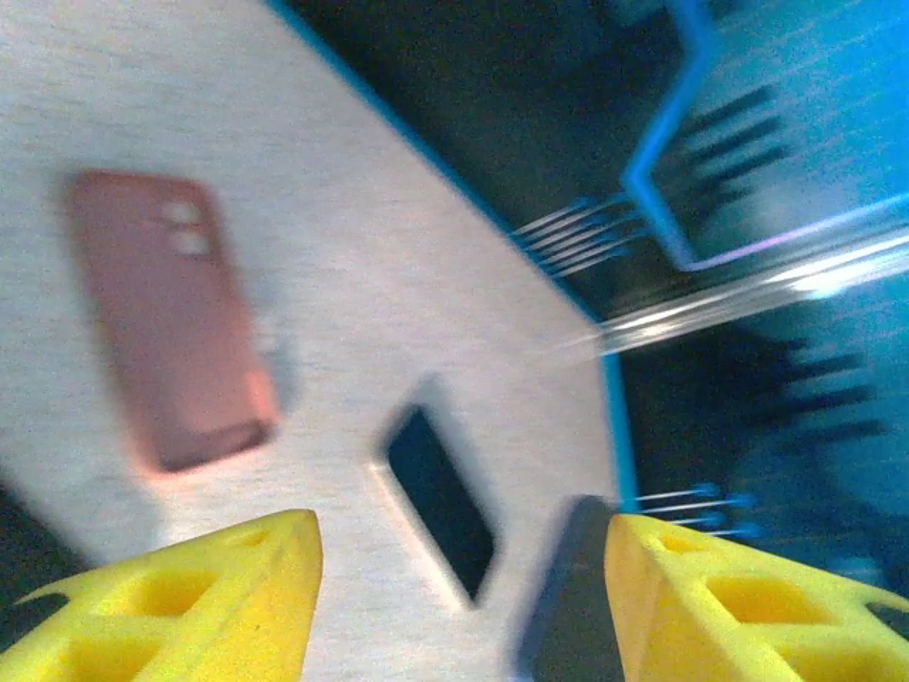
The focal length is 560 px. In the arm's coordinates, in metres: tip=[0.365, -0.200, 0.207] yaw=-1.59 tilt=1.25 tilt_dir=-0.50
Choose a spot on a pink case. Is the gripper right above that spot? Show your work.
Pink case: pixel (172, 333)
Spot straight below the gripper: (6, 598)
Gap right in the image ≈ 0.027 m
Gap up in the image ≈ 0.123 m
Image right, in the arm's axes = (cos(yaw), sin(yaw)) = (cos(-1.59), sin(-1.59)) = (-0.019, -1.000)
Image up, in the arm's axes = (-sin(yaw), cos(yaw)) = (1.000, -0.019)
Move = gap right × image right + gap up × image up = 0.027 × (-0.019, -1.000) + 0.123 × (1.000, -0.019) = (0.122, -0.029) m
New position = tip + move = (0.365, -0.200) + (0.122, -0.029) = (0.487, -0.229) m
Distance to move = √(0.122² + (-0.029)²) = 0.125 m
Lined up (within 0.02 m)? 0.125 ≥ 0.02, so no
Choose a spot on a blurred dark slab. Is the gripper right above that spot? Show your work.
Blurred dark slab: pixel (441, 502)
Spot straight below the gripper: (6, 598)
Gap right in the image ≈ 0.237 m
Gap up in the image ≈ 0.084 m
Image right, in the arm's axes = (cos(yaw), sin(yaw)) = (cos(-1.59), sin(-1.59)) = (-0.019, -1.000)
Image up, in the arm's axes = (-sin(yaw), cos(yaw)) = (1.000, -0.019)
Move = gap right × image right + gap up × image up = 0.237 × (-0.019, -1.000) + 0.084 × (1.000, -0.019) = (0.079, -0.239) m
New position = tip + move = (0.365, -0.200) + (0.079, -0.239) = (0.444, -0.439) m
Distance to move = √(0.079² + (-0.239)²) = 0.252 m
Lined up (within 0.02 m)? 0.252 ≥ 0.02, so no
